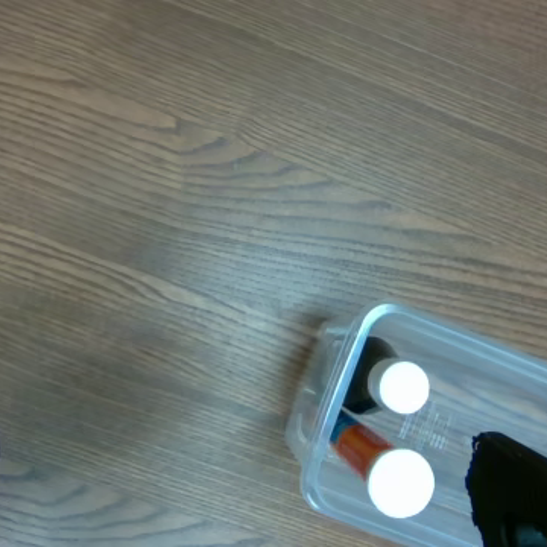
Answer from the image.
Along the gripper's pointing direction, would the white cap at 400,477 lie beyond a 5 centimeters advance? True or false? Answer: true
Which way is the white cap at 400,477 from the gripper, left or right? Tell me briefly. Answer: right
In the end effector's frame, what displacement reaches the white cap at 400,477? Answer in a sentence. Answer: You'd move 8.6 centimeters to the right, 13.0 centimeters down and 10.9 centimeters forward.
